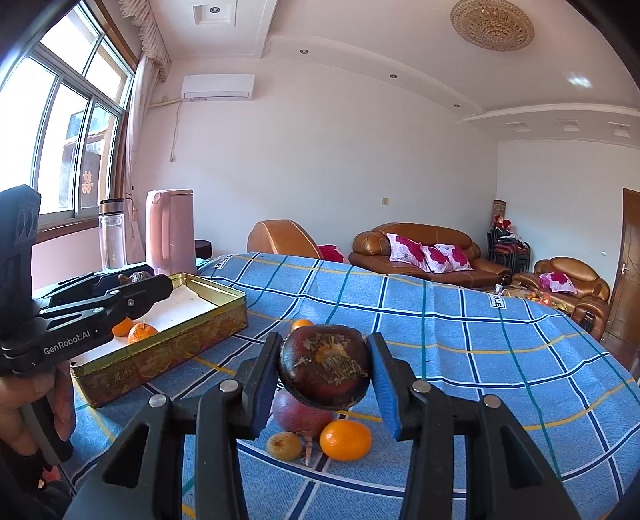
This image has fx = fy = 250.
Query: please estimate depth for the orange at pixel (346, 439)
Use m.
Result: 0.15 m
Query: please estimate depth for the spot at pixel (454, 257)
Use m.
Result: 2.66 m
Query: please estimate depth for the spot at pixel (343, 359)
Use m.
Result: 0.10 m
